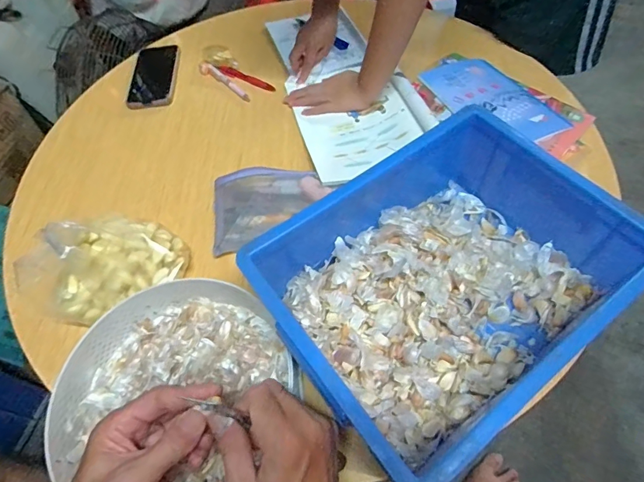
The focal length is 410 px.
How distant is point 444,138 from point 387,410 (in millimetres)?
311

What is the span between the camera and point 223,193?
0.592 meters

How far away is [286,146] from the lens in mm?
656

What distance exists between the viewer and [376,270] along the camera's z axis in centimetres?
48.5

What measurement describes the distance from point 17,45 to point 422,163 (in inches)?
44.56

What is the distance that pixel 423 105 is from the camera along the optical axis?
2.109ft

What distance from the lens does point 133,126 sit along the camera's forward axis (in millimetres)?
724

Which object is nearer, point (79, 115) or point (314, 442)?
point (314, 442)

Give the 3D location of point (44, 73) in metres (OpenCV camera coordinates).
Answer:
(-0.714, -0.430, 1.101)

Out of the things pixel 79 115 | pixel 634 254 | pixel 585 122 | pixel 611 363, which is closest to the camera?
pixel 634 254

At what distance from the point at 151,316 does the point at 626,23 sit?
246.3 cm

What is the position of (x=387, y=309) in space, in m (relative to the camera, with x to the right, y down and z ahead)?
(0.074, 0.077, 0.460)

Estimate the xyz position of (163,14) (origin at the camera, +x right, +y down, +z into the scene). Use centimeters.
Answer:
(-45.2, -64.8, 121.2)

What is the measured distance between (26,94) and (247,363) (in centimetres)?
100.3

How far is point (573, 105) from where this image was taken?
0.674 metres

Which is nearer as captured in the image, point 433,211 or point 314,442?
point 314,442

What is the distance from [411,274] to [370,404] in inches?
6.36

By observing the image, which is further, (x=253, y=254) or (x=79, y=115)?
(x=79, y=115)

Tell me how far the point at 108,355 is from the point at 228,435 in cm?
25.5

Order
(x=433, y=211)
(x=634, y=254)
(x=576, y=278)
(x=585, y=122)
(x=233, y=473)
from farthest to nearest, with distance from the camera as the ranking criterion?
(x=585, y=122) → (x=433, y=211) → (x=576, y=278) → (x=634, y=254) → (x=233, y=473)

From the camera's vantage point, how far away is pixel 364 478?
1.329 feet

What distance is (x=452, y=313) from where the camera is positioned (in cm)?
46.8

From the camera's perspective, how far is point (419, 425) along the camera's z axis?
386mm
